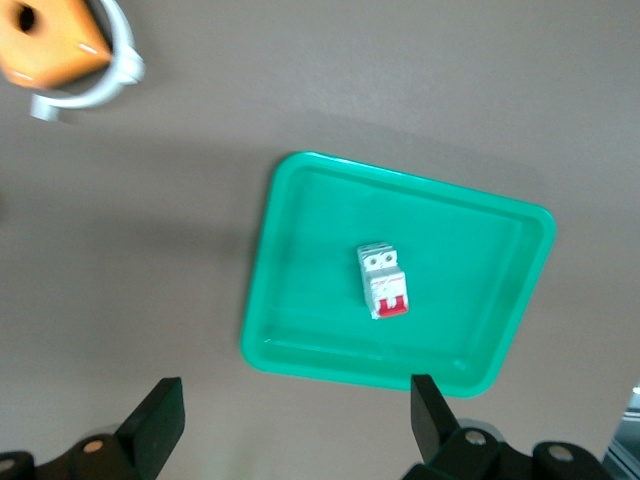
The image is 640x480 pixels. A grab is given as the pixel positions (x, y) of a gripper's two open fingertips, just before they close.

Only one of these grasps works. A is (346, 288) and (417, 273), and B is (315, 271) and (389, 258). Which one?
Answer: A

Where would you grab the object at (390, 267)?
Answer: [[356, 284], [407, 274]]

